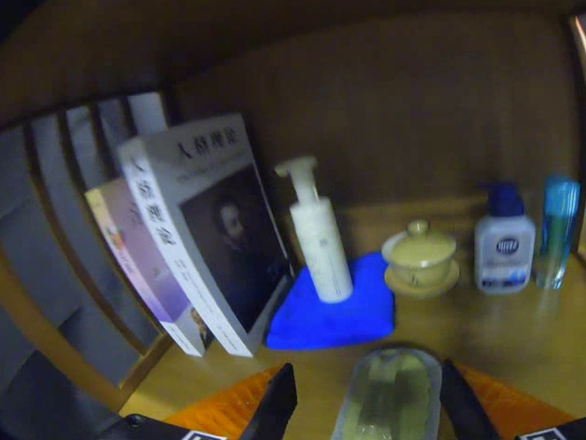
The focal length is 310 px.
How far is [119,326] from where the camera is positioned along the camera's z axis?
0.960 ft

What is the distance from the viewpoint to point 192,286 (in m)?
0.264

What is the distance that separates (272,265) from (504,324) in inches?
10.69

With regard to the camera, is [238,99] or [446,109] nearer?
[446,109]

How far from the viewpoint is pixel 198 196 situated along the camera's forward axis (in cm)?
27.0

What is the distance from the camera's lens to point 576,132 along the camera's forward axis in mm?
220

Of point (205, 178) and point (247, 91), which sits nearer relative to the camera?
point (205, 178)

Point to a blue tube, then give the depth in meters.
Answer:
(559,230), 0.206 meters

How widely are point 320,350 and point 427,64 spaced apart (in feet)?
1.189

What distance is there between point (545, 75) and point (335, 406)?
438 millimetres

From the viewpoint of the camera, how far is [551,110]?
0.742ft

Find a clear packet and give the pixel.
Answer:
(387, 409)

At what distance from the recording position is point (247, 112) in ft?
1.225

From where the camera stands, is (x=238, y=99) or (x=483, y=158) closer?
(x=483, y=158)

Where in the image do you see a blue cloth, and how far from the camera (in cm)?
(332, 318), 28.6 cm

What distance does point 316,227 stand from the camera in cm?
29.5

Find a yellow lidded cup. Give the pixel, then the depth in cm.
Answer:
(421, 255), 27.9 cm

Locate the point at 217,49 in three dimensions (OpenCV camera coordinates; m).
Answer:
(-0.105, -0.230, 0.303)

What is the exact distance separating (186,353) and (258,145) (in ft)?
1.011

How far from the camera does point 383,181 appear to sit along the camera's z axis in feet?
1.143

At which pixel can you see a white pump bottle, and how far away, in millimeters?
(319,234), 297 millimeters

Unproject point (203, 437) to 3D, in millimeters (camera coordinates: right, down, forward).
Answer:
(-34, 72, 67)

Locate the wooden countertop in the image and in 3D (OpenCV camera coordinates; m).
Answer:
(560, 349), at (0.224, 0.126, 0.164)
